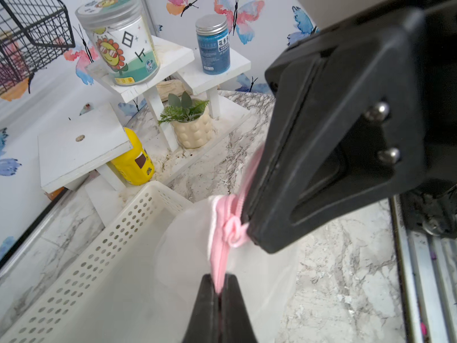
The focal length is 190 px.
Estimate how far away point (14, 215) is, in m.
0.44
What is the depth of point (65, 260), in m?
0.40
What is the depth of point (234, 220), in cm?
8.1
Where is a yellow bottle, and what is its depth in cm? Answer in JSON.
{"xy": [132, 163], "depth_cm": 40.9}
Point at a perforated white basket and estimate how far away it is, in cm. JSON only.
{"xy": [119, 253], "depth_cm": 37.5}
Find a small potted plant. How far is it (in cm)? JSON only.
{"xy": [186, 111], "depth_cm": 43.4}
